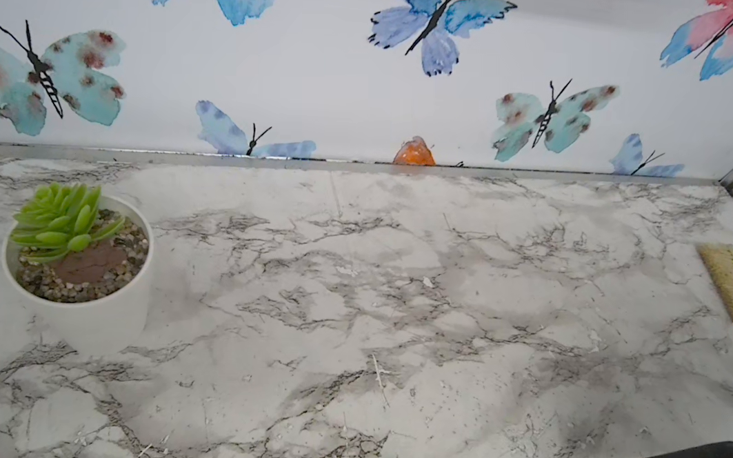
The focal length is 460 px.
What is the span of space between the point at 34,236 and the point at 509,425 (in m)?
0.387

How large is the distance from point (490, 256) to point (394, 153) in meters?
0.166

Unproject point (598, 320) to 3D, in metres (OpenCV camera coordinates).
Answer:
(0.238, 0.093, 0.509)

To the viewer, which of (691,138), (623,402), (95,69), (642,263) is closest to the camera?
(95,69)

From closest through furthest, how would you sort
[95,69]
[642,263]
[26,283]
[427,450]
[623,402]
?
[26,283], [427,450], [95,69], [623,402], [642,263]

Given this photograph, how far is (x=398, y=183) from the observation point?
551 millimetres

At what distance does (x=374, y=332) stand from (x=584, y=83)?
38.1cm

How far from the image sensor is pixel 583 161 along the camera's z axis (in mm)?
687

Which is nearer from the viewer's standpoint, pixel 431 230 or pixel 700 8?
pixel 431 230

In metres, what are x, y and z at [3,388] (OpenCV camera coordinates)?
(-0.260, 0.106, 0.290)

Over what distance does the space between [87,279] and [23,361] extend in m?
0.100

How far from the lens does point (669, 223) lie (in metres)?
0.650

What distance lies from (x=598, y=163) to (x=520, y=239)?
222mm

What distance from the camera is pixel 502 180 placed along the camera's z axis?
23.98 inches

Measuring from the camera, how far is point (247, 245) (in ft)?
1.422

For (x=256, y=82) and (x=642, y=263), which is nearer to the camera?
(x=256, y=82)

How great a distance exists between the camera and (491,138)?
61.7cm

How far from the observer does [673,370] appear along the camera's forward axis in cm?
49.6

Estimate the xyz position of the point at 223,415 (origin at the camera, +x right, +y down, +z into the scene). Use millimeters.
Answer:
(-109, 133, 328)

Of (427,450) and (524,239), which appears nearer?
(427,450)

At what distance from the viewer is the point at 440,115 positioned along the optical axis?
0.573 meters

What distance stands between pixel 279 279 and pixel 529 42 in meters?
0.350

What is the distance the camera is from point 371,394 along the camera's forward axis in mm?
377
